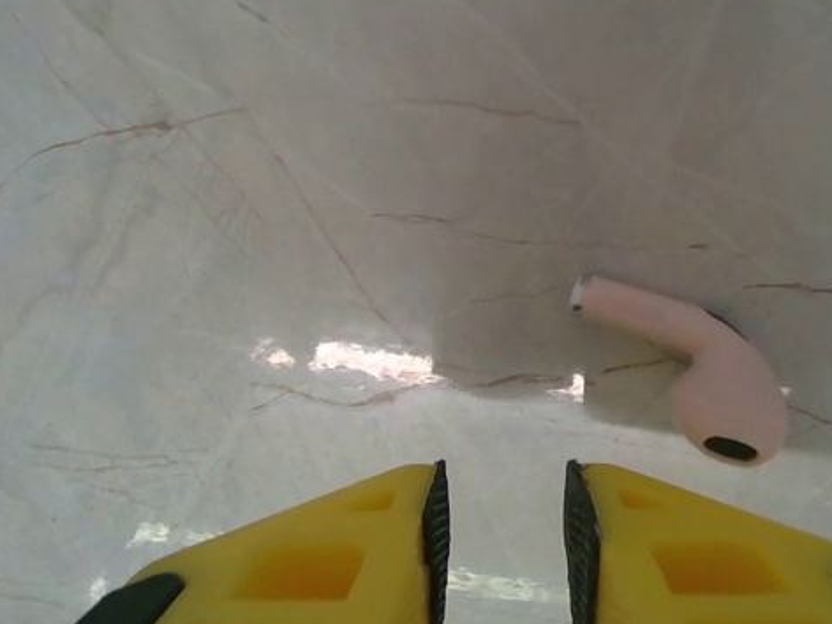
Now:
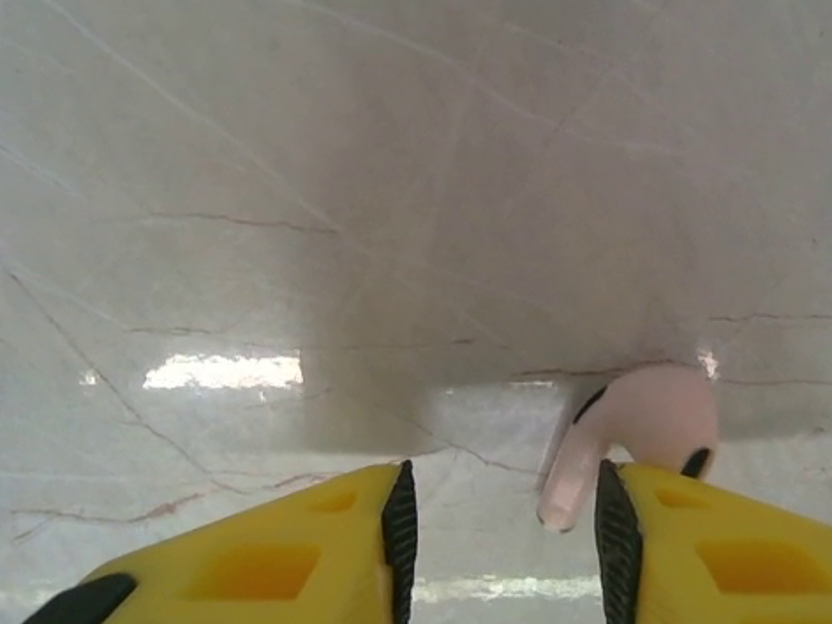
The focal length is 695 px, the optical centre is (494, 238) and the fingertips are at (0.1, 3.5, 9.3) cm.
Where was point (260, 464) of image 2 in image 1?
[477, 360]
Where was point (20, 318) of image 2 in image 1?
[279, 198]
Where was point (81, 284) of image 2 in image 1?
[334, 167]
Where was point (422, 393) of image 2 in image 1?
[638, 300]
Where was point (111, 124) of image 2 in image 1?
[379, 10]
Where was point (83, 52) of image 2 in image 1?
out of view
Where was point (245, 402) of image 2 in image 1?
[470, 295]
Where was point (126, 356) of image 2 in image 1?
[365, 241]
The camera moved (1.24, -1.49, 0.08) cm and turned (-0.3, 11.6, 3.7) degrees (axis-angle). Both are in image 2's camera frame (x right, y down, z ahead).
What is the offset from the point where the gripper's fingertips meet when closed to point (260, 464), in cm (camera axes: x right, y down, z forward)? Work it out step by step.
Match in image 1: (477, 360)
Lens distortion: small
Without the rotation = (477, 360) rotated by (0.3, -11.6, -3.7) degrees = (342, 365)
Shift in y = 365 - 464 = -99 px
Pixels from centre = 365 - 238 = 127 px
Depth = (focal length × move down - pixels from centre × move ahead) / shift = (695 × (-1.49) - 127 × 0.08) / (-99) = (-1035.55 - 10.16) / (-99) = -1045.71 / (-99) = 10.6 cm
Right of the camera = (x - centre x) × depth / focal length = (260 - 494) × 10.6 / 695 = -3.6 cm
Down from the camera = (y - centre y) × depth / focal length = (464 - 238) × 10.6 / 695 = 3.4 cm
Offset = (right, down, depth) - fingertips = (-3.6, 3.4, 10.6) - (0.1, 3.5, 9.3) = (-3.7, -0.1, 1.3) cm
Is that point where the fingertips would close? maybe
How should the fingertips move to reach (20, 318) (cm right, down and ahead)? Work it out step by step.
Match in image 1: (279, 198)
Lens distortion: small
Without the rotation = (279, 198) rotated by (0.3, -11.6, -3.7) degrees = (110, 211)
Shift in y = 211 - 318 = -107 px
Pixels from centre = 211 - 238 = -27 px
Depth = (focal length × move down - pixels from centre × move ahead) / shift = (695 × (-1.49) - (-27) × 0.08) / (-107) = (-1035.55 - (-2.16)) / (-107) = -1033.39 / (-107) = 9.7 cm
Right of the camera = (x - centre x) × depth / focal length = (20 - 494) × 9.7 / 695 = -6.6 cm
Down from the camera = (y - centre y) × depth / focal length = (318 - 238) × 9.7 / 695 = 1.1 cm
Offset = (right, down, depth) - fingertips = (-6.6, 1.1, 9.7) - (0.1, 3.5, 9.3) = (-6.7, -2.4, 0.4) cm
Is that point where the fingertips would close? no
